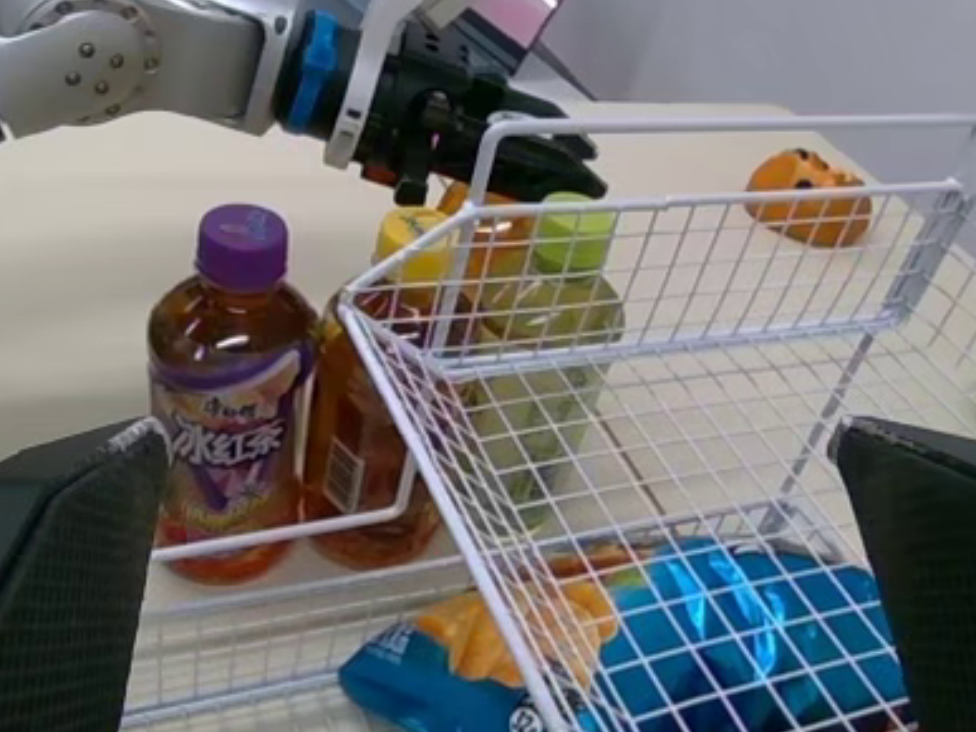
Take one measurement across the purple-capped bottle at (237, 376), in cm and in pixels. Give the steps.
True size ≈ 5.2 cm
Edge pixels: (150, 376), (308, 376)
Size in the image = 308 - 150 = 158 px
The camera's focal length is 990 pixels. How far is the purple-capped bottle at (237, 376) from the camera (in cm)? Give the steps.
Depth = focal length · true size / size in the image = 990 · 5.2 / 158 = 32.6 cm
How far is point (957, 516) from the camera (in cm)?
8.1
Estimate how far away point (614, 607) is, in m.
0.282
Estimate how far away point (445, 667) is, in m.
0.301
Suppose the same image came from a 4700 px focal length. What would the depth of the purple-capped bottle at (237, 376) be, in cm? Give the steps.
Depth = focal length · true size / size in the image = 4700 · 5.2 / 158 = 154.7 cm
